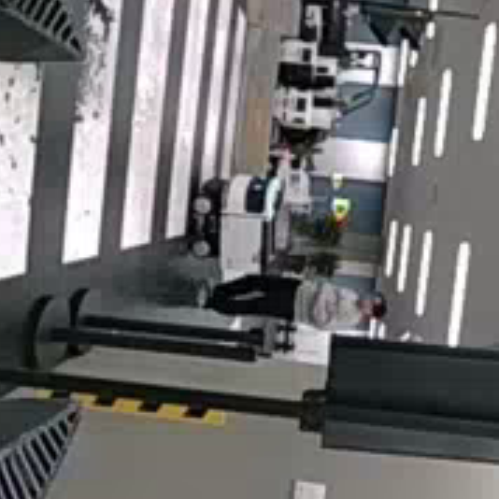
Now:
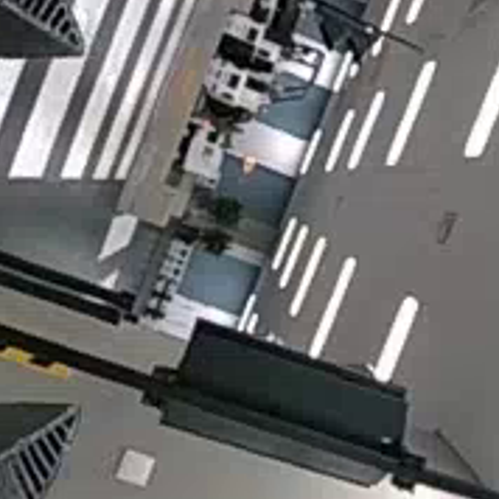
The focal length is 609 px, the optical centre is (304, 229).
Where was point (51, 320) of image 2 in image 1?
[193, 372]
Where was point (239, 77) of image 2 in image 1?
[305, 99]
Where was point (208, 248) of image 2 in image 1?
[319, 271]
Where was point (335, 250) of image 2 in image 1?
[443, 240]
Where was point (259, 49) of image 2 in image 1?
[316, 67]
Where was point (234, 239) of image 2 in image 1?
[341, 257]
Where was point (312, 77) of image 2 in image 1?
[375, 78]
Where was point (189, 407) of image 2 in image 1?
[345, 425]
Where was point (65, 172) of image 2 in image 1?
[169, 233]
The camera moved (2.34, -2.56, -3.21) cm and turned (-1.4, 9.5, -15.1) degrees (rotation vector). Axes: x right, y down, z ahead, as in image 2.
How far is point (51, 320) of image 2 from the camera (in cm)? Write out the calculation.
Same point in image 1: (193, 372)
Lens distortion: small
Without the rotation = (193, 372) rotated by (1.4, -9.5, 15.1) degrees = (53, 314)
Shift in y = 314 - 320 = -6 px, too small to triangulate
Depth ≈ 254.0 cm
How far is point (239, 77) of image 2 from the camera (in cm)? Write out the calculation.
Same point in image 1: (305, 99)
Lens distortion: small
Without the rotation = (305, 99) rotated by (1.4, -9.5, 15.1) degrees = (241, 74)
Shift in y = 74 - 77 = -3 px, too small to triangulate
Depth ≈ 902.3 cm
